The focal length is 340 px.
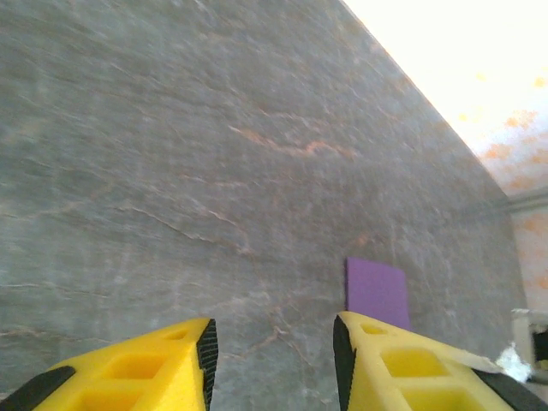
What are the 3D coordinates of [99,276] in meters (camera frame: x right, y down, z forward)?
(-0.096, 0.039, 0.189)

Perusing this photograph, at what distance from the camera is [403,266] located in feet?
1.334

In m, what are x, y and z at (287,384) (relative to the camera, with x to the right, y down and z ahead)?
(0.013, 0.134, 0.252)

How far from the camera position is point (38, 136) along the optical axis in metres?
0.187

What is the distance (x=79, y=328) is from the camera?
0.176 meters

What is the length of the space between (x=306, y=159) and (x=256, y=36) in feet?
0.440

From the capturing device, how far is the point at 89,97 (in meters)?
0.212

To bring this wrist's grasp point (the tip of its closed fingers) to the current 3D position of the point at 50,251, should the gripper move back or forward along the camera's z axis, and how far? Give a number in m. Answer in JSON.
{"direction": "forward", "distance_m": 0.083}

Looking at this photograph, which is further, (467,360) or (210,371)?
(210,371)

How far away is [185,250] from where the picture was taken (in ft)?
0.745

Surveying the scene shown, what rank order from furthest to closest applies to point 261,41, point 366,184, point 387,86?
point 387,86, point 366,184, point 261,41

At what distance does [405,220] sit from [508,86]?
35.6 cm

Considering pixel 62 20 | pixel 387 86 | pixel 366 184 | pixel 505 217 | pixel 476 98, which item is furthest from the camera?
pixel 505 217

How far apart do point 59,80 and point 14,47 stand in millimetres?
26

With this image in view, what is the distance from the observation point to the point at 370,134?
437 mm

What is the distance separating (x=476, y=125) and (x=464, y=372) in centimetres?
73.4

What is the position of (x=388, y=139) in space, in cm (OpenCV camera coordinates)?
(16.5, -9.2, 46.7)

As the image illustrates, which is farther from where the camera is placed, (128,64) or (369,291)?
(369,291)

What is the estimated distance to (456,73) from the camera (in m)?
0.570

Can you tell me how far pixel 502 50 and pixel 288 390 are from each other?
0.588 m

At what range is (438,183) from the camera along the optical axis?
1.789ft

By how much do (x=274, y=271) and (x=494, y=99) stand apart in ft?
1.895

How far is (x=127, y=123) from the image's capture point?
223 millimetres

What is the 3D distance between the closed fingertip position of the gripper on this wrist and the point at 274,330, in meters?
0.175

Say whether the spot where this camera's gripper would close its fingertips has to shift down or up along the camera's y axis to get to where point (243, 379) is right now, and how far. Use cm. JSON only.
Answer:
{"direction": "down", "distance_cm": 8.4}

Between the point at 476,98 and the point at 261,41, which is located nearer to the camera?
the point at 261,41

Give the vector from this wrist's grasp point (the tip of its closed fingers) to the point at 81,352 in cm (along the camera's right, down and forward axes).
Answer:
(-9.9, 4.2, 8.1)
